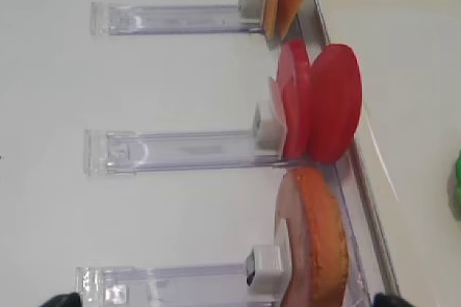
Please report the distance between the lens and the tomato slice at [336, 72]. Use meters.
0.329 m

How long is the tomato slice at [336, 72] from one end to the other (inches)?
3.1 in

